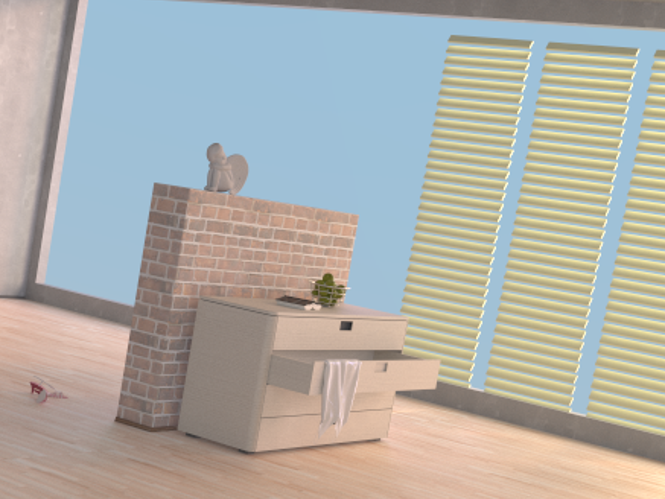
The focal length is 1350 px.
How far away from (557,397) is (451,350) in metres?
0.72

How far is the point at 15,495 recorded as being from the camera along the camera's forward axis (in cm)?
425

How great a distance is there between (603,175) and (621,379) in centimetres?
115

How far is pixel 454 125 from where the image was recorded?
328 inches

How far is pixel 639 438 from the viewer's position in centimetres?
759

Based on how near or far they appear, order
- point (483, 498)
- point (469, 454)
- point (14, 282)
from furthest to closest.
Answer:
1. point (14, 282)
2. point (469, 454)
3. point (483, 498)

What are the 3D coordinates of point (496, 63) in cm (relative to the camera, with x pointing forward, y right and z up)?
(822, 97, 111)

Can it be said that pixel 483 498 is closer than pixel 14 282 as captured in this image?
Yes

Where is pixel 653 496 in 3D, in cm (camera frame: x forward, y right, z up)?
(636, 147, -114)

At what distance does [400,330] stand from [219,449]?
4.18 feet

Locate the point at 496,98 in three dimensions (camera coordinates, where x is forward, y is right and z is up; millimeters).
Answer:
(8200, 967, 897)

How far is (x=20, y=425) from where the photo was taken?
537 cm

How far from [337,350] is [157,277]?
101cm

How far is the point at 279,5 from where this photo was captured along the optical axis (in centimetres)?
904

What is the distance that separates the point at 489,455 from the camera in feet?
22.0

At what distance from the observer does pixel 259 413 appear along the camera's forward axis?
18.3 ft

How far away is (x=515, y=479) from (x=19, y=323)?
3.79 metres

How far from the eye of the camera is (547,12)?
8.03 m

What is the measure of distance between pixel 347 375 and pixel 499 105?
9.82 feet

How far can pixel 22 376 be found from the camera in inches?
258

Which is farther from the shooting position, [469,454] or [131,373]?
[469,454]

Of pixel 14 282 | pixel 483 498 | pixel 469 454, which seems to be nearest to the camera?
pixel 483 498
